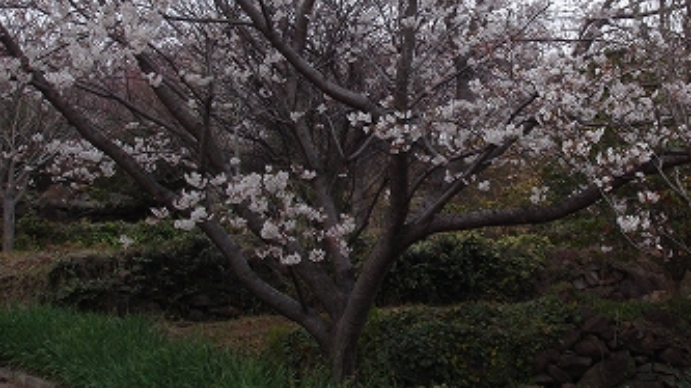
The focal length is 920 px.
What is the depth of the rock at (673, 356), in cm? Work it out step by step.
Opposite edges: (658, 354), (688, 364)
True size ≈ 28.6 cm
Size in the image = √((688 - 658)² + (364 - 354)²) = 32 px
Depth = focal length × true size / size in the image = 920 × 28.6 / 32 = 822.2 cm
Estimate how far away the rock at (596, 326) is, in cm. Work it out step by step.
Opposite edges: (582, 327), (613, 327)
True size ≈ 28.8 cm
Size in the image = 613 - 582 = 31 px
Depth = focal length × true size / size in the image = 920 × 28.8 / 31 = 854.7 cm
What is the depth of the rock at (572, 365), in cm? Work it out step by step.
Opposite edges: (569, 378), (590, 358)
True size ≈ 26.3 cm
Size in the image = √((590 - 569)² + (378 - 358)²) = 29 px
Depth = focal length × true size / size in the image = 920 × 26.3 / 29 = 834.3 cm
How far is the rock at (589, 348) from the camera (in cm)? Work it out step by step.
Opposite edges: (577, 355), (602, 340)
True size ≈ 26.1 cm
Size in the image = √((602 - 577)² + (355 - 340)²) = 29 px
Depth = focal length × true size / size in the image = 920 × 26.1 / 29 = 828.0 cm
